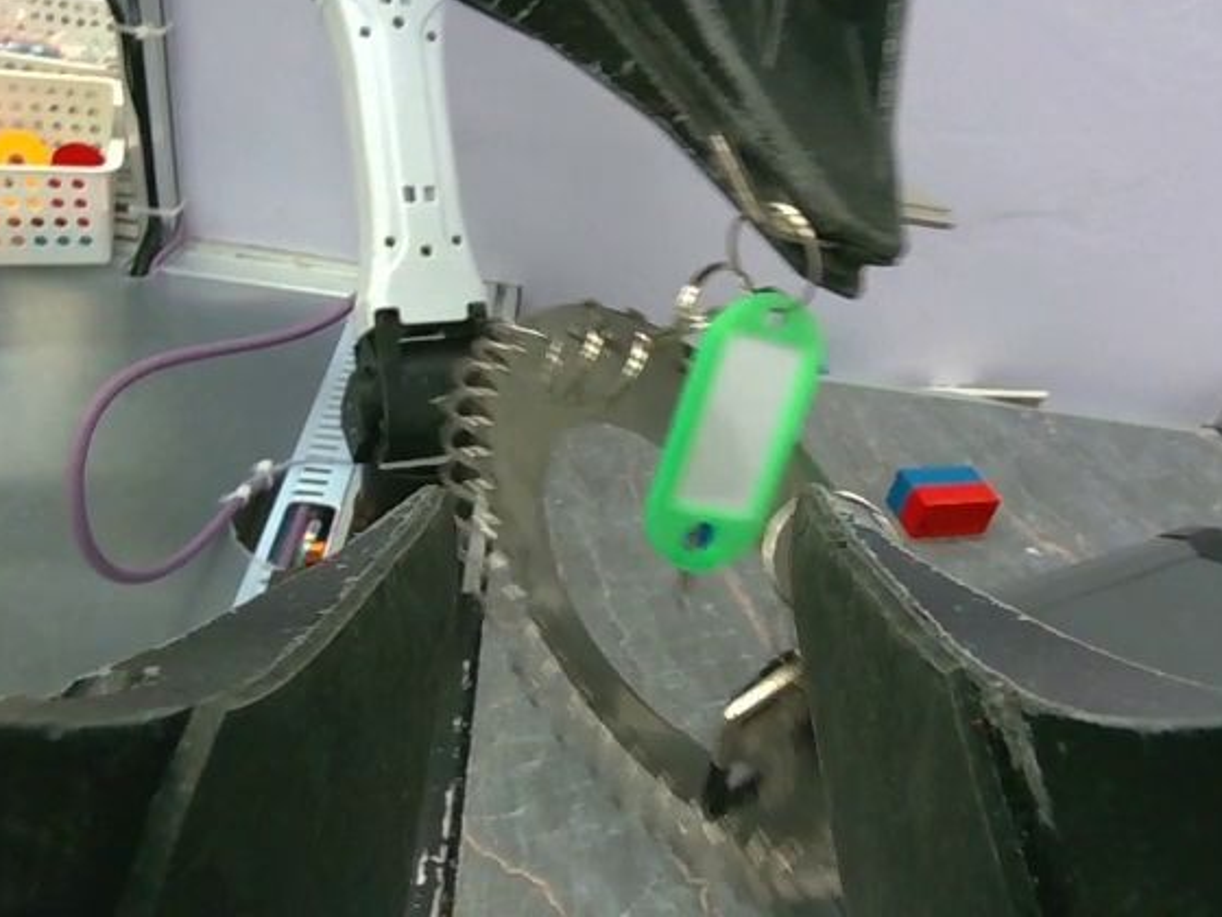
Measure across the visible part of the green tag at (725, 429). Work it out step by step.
Physical size ≈ 2.1 cm
Opposite edges: (674, 410), (791, 453)
Size in the image = √((791 - 674)² + (453 - 410)²) = 125 px
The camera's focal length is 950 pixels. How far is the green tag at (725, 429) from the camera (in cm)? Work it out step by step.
Depth = focal length · physical size / size in the image = 950 · 2.1 / 125 = 16.0 cm
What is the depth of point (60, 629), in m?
0.466
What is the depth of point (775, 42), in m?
0.157
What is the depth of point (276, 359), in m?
0.680
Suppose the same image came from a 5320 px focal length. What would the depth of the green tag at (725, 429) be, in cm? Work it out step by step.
Depth = focal length · physical size / size in the image = 5320 · 2.1 / 125 = 89.4 cm
